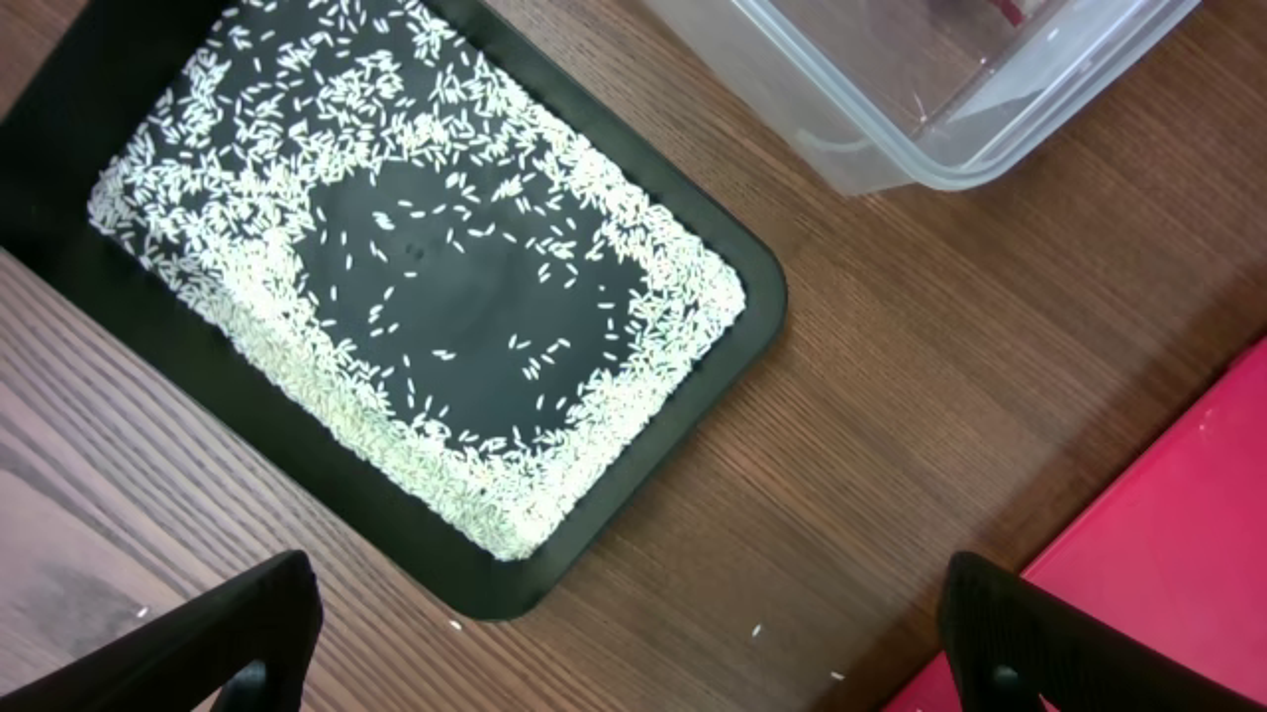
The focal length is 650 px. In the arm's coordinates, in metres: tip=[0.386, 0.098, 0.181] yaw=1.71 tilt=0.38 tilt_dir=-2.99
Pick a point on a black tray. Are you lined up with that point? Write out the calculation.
Black tray: pixel (129, 42)
Going straight down, the gripper lands at: (635, 403)
Offset right in the picture: about -0.204 m
Offset up in the picture: about 0.146 m
Picture right, in the arm's axes = (cos(yaw), sin(yaw)) = (cos(1.71), sin(1.71)) = (-0.139, 0.990)
Picture up, in the arm's axes = (-sin(yaw), cos(yaw)) = (-0.990, -0.139)
Move = offset right * picture right + offset up * picture up = -0.204 * (-0.139, 0.990) + 0.146 * (-0.990, -0.139) = (-0.116, -0.222) m
Goal = tip + move = (0.386, 0.098) + (-0.116, -0.222) = (0.270, -0.124) m
Length of the move = sqrt((-0.116)^2 + (-0.222)^2) = 0.250 m
Lined up (within 0.02 m)? 0.250 >= 0.02, so no
